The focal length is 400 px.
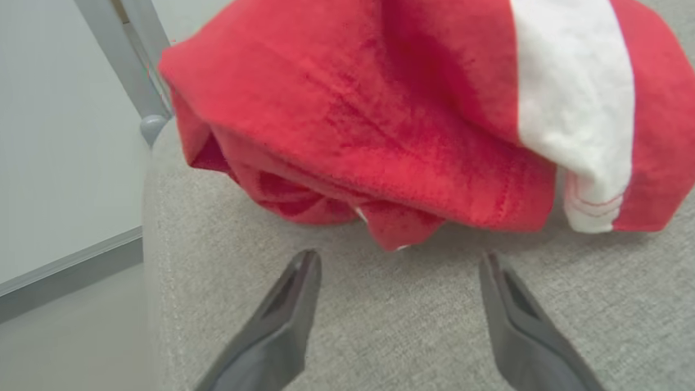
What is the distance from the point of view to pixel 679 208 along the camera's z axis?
13.6 centimetres

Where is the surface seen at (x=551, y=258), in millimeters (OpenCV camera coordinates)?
(72, 22, 134)

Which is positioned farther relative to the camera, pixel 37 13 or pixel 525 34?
pixel 37 13

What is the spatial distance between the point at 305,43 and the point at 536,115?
0.066m

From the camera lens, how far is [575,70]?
0.358ft

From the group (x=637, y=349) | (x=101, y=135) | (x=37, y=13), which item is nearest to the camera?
(x=637, y=349)

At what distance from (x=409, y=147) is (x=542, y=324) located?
0.064m

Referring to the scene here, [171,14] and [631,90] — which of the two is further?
[171,14]

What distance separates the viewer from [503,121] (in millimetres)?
115

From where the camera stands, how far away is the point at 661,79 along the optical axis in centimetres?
11.5

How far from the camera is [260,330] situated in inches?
3.28

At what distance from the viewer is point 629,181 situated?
0.392 feet

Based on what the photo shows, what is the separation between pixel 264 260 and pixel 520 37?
0.132m

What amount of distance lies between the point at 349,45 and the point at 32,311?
0.858 m

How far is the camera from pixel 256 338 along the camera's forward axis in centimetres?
8.1

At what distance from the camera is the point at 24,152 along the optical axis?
59.4 centimetres

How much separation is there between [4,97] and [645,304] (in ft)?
2.329

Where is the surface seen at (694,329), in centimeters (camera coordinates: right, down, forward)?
(10.3, 3.9, 10.3)

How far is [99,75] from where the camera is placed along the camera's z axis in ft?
1.938

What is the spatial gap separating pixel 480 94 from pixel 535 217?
4.8cm

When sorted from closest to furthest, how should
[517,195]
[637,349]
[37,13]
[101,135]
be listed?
1. [637,349]
2. [517,195]
3. [37,13]
4. [101,135]

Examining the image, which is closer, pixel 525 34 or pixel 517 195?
pixel 525 34

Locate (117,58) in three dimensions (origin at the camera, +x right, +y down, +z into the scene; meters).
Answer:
(-0.305, -0.180, 0.592)
